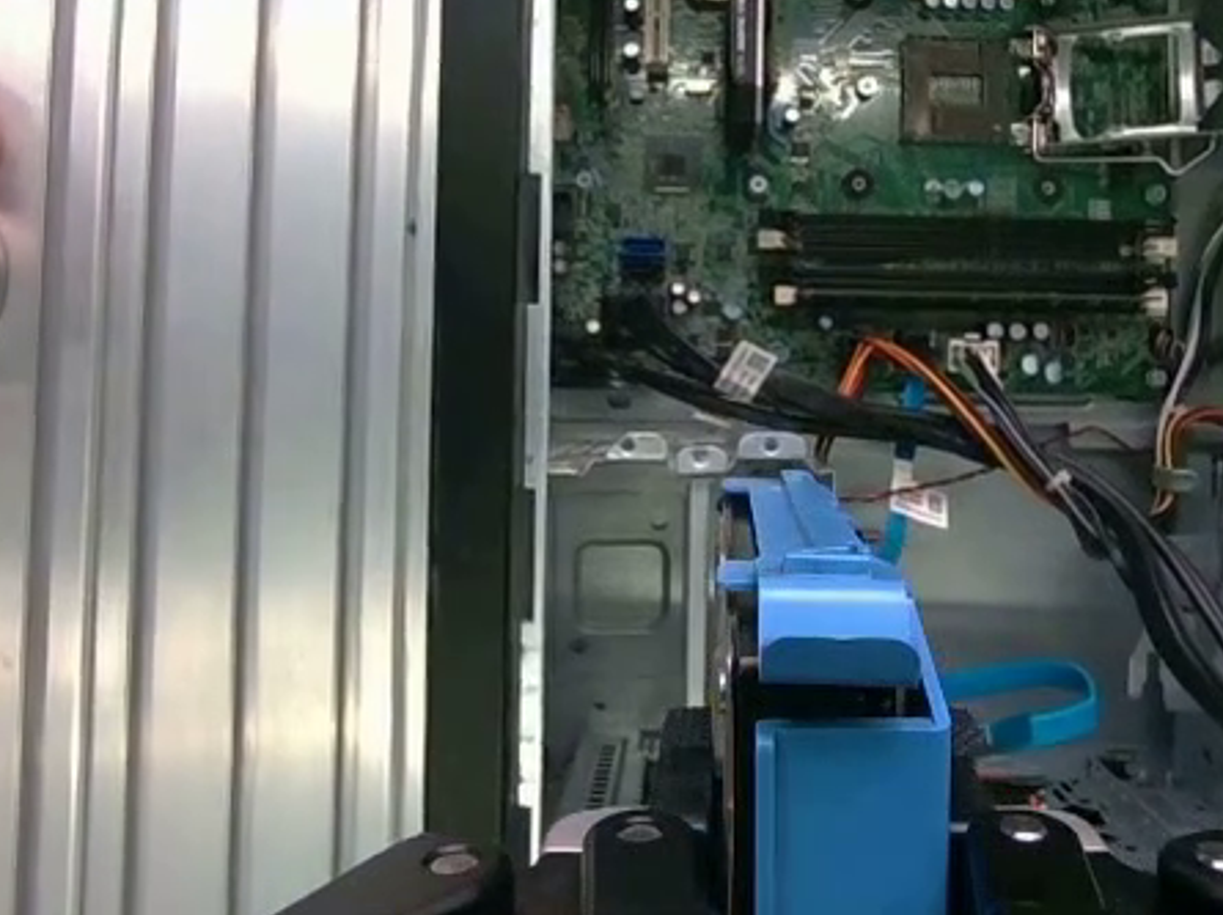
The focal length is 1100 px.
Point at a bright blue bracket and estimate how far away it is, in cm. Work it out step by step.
Location: (847, 792)
Opposite edges: (758, 733), (949, 715)
Size in the image = √((949 - 758)² + (733 - 715)²) = 192 px
Physical size ≈ 2.1 cm
Depth = focal length × physical size / size in the image = 1100 × 2.1 / 192 = 12.0 cm
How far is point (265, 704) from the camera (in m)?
0.42
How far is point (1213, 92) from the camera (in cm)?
40.0
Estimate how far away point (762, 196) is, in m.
0.42
